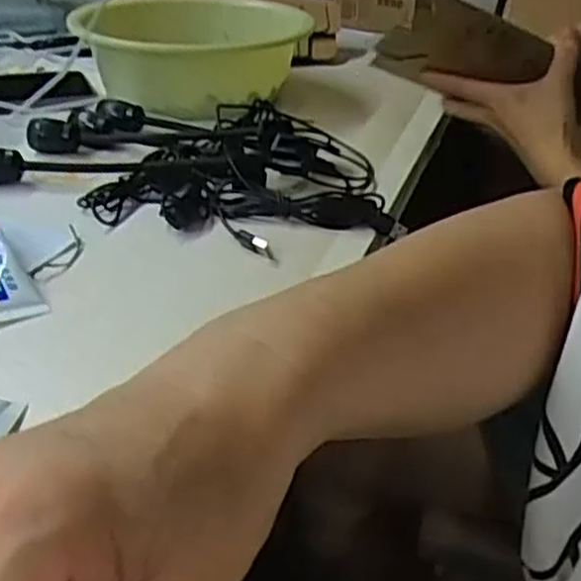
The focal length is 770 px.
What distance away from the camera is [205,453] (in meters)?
0.176

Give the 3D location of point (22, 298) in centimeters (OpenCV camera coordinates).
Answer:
(-15.7, 0.5, 45.0)

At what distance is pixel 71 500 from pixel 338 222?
419 millimetres

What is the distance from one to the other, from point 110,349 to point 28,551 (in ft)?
0.999

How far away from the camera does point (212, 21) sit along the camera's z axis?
0.848 m

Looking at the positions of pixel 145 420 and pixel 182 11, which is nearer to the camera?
pixel 145 420

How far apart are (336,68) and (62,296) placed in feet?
1.845

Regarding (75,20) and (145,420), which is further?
(75,20)

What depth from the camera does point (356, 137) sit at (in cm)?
83.3

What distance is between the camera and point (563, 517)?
0.315 m

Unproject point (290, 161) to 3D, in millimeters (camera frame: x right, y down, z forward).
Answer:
(0, -98, 593)

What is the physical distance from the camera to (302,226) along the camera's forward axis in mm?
554

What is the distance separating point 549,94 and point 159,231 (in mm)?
347

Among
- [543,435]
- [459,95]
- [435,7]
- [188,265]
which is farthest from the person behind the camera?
[459,95]

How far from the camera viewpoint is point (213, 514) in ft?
0.568

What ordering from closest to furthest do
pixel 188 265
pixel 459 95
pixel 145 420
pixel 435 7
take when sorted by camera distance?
pixel 145 420
pixel 188 265
pixel 435 7
pixel 459 95

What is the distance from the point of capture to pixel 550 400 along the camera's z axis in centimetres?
30.9

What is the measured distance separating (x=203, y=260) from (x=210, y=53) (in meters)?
0.252

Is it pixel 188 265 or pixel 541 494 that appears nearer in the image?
pixel 541 494

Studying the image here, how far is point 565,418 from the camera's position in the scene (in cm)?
30.7

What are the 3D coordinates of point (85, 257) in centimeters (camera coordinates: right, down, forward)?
(-13.6, -2.2, 51.1)

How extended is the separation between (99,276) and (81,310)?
40 millimetres

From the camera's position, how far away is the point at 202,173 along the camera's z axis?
0.589 meters
